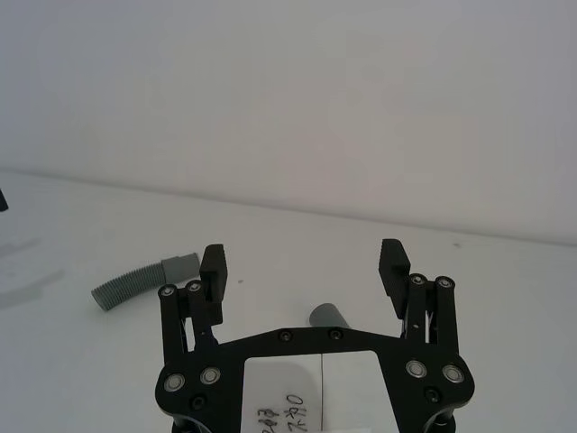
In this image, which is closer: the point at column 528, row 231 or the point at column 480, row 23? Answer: point at column 480, row 23
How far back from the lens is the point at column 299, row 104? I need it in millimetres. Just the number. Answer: 396
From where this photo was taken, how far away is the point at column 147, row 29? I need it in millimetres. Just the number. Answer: 381
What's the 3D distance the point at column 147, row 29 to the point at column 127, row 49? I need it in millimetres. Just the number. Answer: 36
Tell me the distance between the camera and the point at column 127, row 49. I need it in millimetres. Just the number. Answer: 398
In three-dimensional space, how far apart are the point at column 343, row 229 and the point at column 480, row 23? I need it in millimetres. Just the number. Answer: 255
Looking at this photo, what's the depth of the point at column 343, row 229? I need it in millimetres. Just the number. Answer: 448
